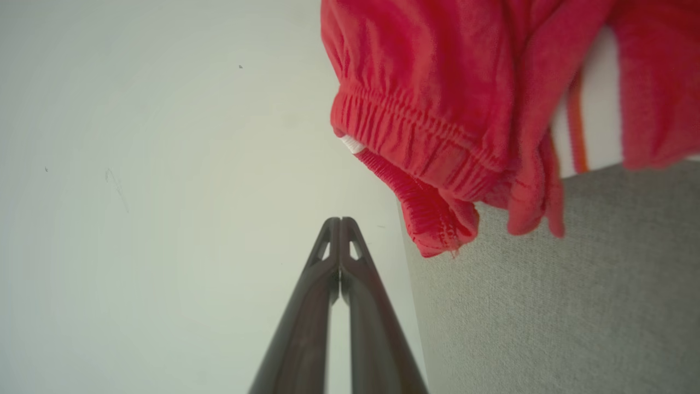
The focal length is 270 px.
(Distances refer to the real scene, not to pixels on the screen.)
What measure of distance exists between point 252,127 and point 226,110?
0.052m

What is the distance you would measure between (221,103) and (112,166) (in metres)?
0.205

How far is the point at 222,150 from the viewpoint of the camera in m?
0.474

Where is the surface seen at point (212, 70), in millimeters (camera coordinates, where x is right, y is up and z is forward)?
(-234, 215, 456)

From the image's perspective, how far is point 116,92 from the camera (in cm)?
41.3

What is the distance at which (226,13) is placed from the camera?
44.0cm

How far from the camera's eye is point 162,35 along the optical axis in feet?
1.392

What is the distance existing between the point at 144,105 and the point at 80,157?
0.434 feet

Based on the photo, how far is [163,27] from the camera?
16.62 inches

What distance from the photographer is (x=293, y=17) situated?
45.3cm

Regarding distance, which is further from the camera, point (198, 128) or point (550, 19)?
point (198, 128)

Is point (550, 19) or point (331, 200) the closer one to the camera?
point (550, 19)

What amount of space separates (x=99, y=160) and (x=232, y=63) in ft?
0.884

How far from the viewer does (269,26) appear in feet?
1.485

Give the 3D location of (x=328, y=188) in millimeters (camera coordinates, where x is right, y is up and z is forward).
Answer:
(-39, 13, 534)

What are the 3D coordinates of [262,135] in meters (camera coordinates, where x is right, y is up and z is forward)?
(-0.157, 0.110, 0.493)

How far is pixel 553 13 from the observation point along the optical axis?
3.50 inches

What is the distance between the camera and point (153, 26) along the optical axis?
0.417 meters

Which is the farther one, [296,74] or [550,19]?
[296,74]

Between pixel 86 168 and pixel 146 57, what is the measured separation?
20.7cm

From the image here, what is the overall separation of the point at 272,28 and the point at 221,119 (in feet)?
0.592
